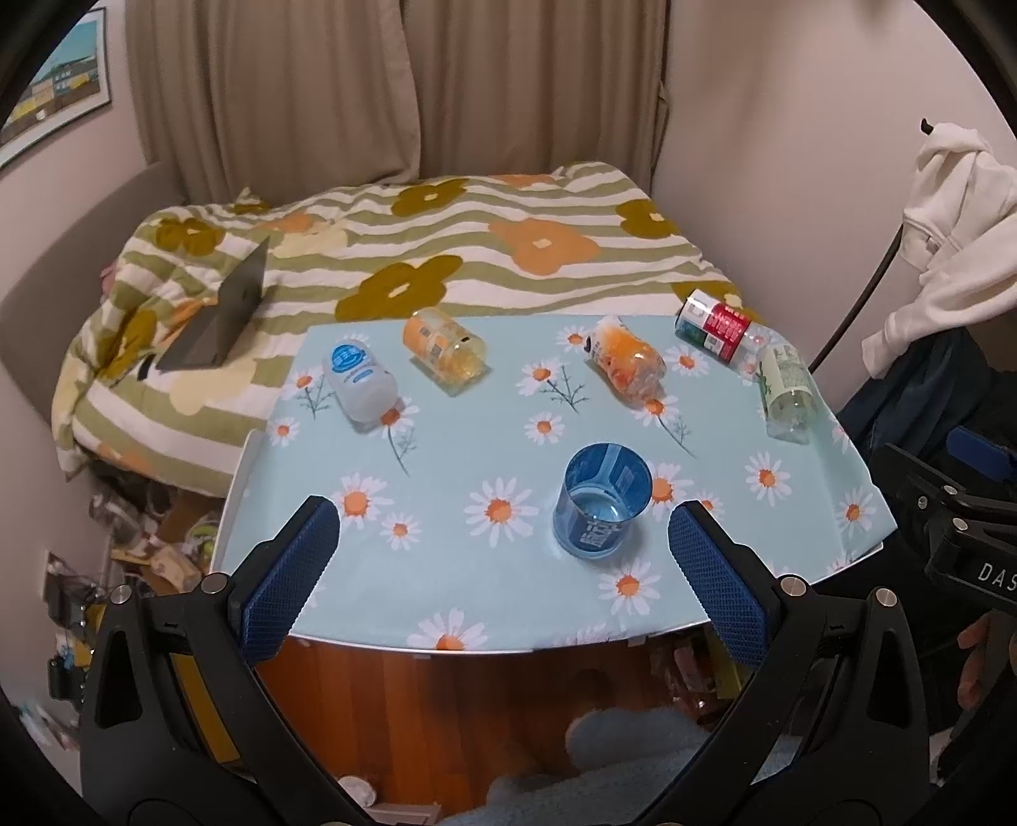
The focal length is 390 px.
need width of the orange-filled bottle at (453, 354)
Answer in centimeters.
5.7

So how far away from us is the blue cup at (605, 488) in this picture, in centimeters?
33.4

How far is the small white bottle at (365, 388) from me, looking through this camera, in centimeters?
36.3

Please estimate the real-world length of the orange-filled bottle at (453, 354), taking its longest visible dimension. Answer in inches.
4.0

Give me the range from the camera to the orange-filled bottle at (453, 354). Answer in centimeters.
39.6

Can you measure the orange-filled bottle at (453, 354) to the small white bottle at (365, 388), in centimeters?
9.5

